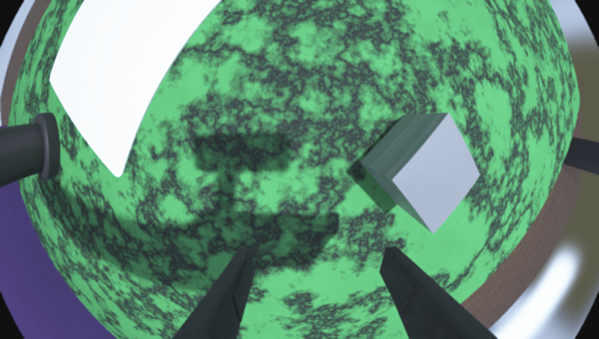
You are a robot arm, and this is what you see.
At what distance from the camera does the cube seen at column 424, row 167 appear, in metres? 0.084 meters.
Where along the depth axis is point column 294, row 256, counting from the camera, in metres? 0.145 meters.
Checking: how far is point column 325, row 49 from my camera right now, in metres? 0.115 meters.
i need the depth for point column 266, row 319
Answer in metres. 0.163 meters.
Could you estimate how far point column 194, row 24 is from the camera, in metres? 0.104 meters.
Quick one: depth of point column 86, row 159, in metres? 0.122 meters.
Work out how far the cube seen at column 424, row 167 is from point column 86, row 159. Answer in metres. 0.281 meters.
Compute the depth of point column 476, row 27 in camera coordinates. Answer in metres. 0.106 meters.
